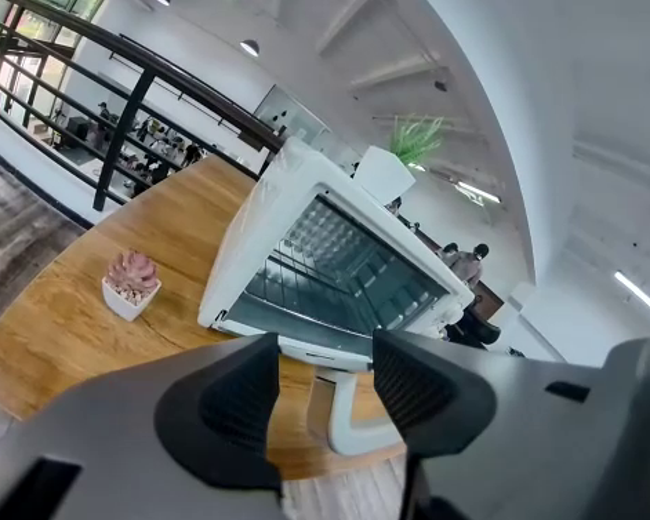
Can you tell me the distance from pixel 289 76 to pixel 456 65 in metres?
5.01

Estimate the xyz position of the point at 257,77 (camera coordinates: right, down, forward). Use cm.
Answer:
(-185.8, -482.7, 419.7)

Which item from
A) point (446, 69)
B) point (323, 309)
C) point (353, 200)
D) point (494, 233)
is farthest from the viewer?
point (494, 233)

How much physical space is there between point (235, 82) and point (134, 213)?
632.5 centimetres

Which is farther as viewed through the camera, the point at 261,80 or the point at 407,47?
the point at 261,80

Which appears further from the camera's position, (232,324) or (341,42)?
(341,42)

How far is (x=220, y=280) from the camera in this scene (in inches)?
8.62

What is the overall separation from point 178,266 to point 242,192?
0.49m

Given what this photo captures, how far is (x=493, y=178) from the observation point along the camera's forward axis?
3.77 m

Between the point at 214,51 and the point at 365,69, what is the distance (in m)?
3.94

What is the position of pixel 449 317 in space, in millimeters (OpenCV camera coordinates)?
(237, 117, 366)

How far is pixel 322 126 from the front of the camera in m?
5.34

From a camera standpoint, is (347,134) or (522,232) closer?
(522,232)

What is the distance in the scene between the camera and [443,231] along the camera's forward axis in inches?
194.76

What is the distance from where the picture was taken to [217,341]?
27.0 cm

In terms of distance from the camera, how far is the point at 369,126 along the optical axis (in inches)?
204.52

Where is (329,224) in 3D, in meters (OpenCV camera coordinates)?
(0.010, -0.086, 0.491)

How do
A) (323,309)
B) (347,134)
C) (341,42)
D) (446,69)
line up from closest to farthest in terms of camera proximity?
1. (323,309)
2. (446,69)
3. (341,42)
4. (347,134)

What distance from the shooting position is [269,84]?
4.39m

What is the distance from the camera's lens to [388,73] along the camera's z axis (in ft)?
10.15

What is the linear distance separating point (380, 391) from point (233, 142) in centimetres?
644.7

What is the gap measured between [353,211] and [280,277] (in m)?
0.29

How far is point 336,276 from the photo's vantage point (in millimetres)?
581
